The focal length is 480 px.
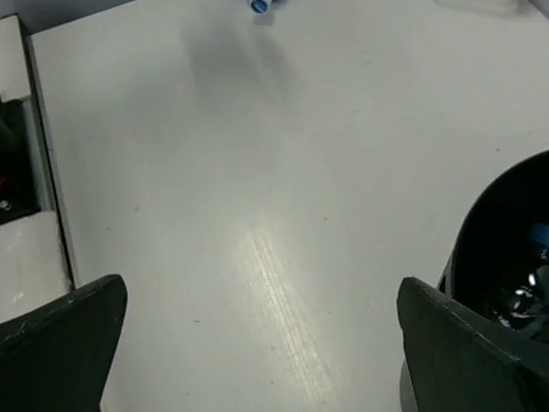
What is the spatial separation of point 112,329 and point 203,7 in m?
0.708

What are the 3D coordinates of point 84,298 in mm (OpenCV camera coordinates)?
(-49, 24, 121)

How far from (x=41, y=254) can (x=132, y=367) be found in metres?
0.178

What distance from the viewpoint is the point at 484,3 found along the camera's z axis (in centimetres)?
69.7

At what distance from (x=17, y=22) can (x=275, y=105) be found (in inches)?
18.05

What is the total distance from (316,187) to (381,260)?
117 mm

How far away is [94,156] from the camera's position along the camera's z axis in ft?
2.030

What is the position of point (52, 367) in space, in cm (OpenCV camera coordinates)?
(-4.9, 3.6, 10.3)

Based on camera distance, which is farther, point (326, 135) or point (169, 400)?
point (326, 135)

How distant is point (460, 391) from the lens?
96mm

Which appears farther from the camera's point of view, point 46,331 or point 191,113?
point 191,113

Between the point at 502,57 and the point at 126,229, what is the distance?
20.98 inches

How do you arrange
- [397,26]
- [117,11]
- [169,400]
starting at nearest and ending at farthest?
[169,400], [397,26], [117,11]

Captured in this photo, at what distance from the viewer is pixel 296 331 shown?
47.3cm

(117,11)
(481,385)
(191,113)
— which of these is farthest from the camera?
(117,11)

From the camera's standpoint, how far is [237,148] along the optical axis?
23.67 inches

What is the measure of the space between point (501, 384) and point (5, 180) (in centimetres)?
63.6

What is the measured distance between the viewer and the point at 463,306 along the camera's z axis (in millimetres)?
114

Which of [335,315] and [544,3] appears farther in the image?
[544,3]

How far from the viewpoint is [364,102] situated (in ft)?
2.034

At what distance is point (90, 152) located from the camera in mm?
623

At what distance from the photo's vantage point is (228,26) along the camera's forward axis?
0.726 meters

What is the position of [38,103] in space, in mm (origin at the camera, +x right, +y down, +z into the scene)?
(-334, -144, 679)
